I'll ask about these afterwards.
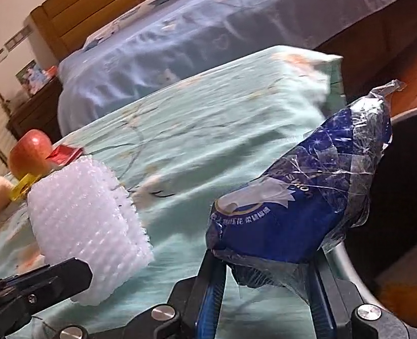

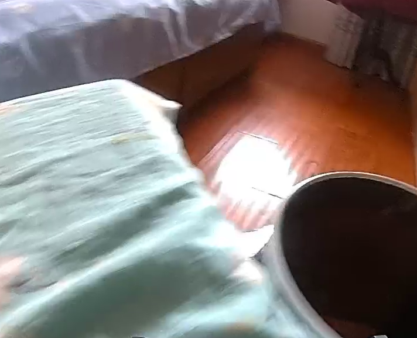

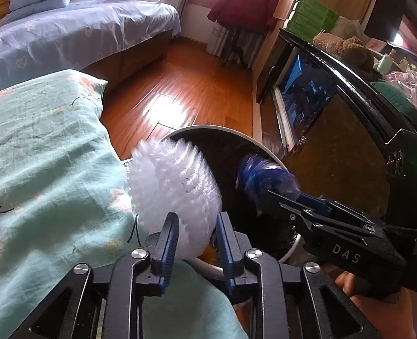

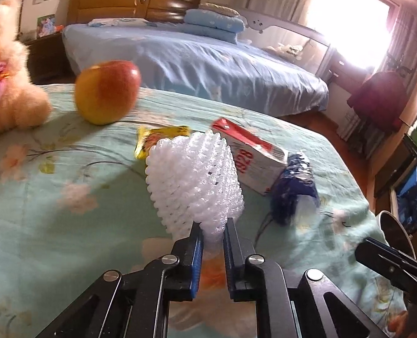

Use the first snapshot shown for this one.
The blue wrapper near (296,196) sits ten centimetres from the camera.
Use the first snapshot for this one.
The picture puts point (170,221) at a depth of twenty-three centimetres.
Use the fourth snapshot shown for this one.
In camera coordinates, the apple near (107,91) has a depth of eighteen centimetres.
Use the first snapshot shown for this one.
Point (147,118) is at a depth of forty-two centimetres.
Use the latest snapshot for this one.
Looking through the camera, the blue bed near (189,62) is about forty-one centimetres away.
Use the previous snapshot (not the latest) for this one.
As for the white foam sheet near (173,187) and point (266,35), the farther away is point (266,35).
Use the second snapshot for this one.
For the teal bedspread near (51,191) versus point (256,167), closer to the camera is the teal bedspread near (51,191).
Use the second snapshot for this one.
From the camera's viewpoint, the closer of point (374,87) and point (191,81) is point (191,81).
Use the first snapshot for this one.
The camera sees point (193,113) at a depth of thirty-five centimetres.
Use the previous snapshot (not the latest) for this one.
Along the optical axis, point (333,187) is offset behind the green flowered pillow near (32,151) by twenty centimetres.
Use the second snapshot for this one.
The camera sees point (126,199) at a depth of twenty-one centimetres.
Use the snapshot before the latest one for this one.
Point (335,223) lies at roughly twelve centimetres from the camera.
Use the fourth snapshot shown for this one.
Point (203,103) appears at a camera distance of thirty-two centimetres.
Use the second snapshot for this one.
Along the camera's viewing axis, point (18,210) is twenty-one centimetres out.
